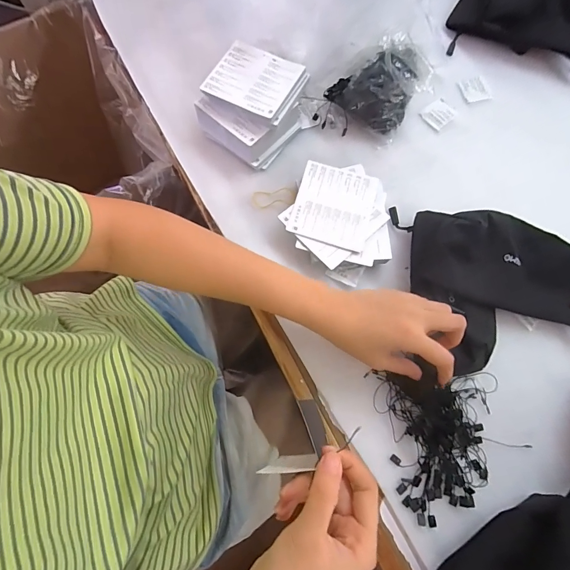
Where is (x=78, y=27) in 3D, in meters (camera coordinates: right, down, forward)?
(-0.471, -0.587, 0.821)

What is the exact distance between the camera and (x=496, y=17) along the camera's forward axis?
520mm

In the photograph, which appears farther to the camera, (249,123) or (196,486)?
(249,123)

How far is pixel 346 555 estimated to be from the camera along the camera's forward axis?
9.11 inches

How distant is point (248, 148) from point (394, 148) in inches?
7.82

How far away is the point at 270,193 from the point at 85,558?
39.1cm

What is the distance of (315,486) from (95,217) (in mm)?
269

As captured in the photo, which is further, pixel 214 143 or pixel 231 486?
pixel 214 143

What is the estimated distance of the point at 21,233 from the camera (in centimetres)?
23.6

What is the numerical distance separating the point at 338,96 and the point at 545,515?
0.503m

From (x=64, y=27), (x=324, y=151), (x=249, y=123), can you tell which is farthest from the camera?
(x=64, y=27)

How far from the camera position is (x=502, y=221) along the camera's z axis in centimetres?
39.0

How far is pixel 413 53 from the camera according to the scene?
47.4 cm

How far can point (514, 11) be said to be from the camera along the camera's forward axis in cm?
50.0

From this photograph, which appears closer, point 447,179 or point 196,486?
point 196,486

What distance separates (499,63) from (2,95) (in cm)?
95.9

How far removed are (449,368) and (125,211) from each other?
322mm

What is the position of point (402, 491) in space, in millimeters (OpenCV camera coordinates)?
(117, 206, 359)

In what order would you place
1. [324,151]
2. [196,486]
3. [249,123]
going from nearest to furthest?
[196,486] < [249,123] < [324,151]

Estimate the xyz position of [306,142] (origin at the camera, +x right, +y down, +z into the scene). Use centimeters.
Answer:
(3.0, -19.5, 49.3)

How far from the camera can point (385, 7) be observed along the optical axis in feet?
1.449

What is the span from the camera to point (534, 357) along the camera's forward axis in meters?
0.406

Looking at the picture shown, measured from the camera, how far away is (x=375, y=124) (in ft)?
1.560
